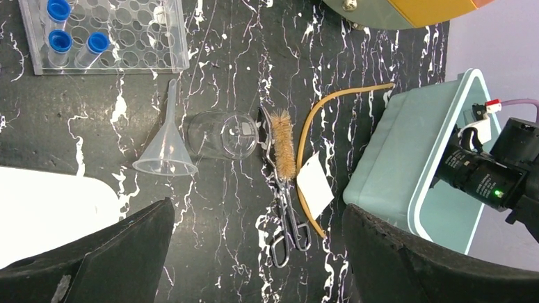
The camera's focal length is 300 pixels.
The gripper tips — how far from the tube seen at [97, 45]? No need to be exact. about 18 cm
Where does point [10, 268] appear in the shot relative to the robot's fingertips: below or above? below
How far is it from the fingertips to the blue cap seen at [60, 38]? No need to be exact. about 18 cm
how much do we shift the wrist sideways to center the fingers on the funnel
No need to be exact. left by 10 cm
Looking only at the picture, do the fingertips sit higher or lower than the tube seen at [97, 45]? lower
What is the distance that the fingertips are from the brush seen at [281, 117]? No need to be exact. about 25 cm
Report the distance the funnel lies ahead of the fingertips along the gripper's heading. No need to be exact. about 12 cm
